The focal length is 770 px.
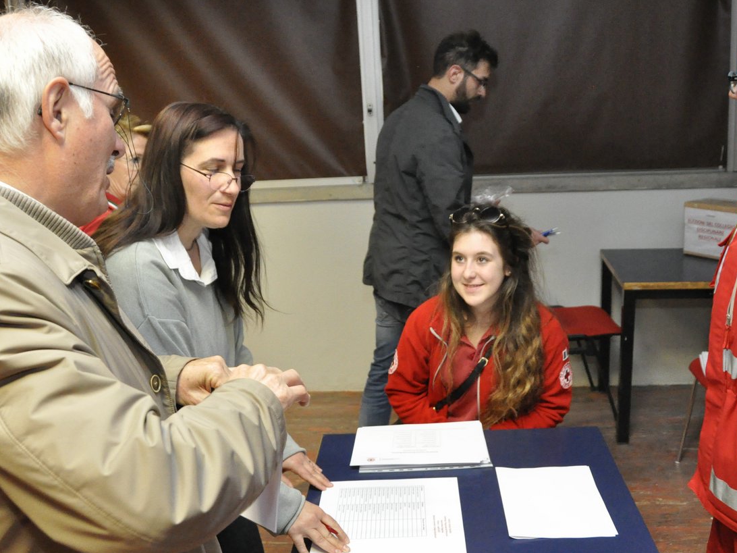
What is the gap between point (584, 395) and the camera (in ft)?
13.8

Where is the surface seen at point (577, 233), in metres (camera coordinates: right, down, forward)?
(1.15, -0.24, 4.23)

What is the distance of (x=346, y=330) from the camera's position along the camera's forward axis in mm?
4460

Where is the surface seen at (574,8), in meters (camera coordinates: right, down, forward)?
(1.06, -1.38, 4.00)

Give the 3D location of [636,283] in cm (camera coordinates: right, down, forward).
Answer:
(119, 3, 341)

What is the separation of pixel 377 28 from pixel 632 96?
1392 millimetres

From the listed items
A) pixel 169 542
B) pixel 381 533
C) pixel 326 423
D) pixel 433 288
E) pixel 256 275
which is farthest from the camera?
pixel 326 423

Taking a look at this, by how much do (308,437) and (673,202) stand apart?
2.31 metres

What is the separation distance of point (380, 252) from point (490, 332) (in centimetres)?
119

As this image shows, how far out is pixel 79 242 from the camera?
3.48ft

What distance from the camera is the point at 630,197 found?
416 centimetres

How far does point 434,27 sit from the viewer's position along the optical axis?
408cm

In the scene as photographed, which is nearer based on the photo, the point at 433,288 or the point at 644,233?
the point at 433,288

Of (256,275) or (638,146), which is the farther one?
(638,146)

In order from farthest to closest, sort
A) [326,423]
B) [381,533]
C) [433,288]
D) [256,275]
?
[326,423]
[433,288]
[256,275]
[381,533]

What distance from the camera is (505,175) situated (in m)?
4.25

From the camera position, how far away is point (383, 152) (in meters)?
3.40

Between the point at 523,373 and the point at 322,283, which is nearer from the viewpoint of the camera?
the point at 523,373

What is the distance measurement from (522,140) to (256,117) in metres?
1.46

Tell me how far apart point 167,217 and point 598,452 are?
1158 mm

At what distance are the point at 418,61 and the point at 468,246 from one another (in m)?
2.02

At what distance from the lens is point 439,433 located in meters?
1.94

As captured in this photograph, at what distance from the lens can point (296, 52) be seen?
4.18 m
